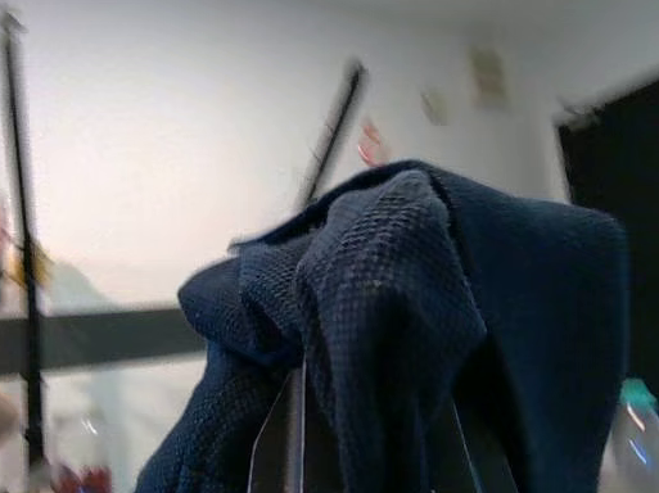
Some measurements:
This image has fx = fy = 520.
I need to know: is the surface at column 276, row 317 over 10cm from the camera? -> No
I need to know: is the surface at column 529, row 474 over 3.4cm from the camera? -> Yes
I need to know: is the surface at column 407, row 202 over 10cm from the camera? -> No
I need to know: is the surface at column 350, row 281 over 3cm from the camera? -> Yes
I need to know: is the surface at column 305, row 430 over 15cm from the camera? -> No
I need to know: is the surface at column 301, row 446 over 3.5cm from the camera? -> Yes
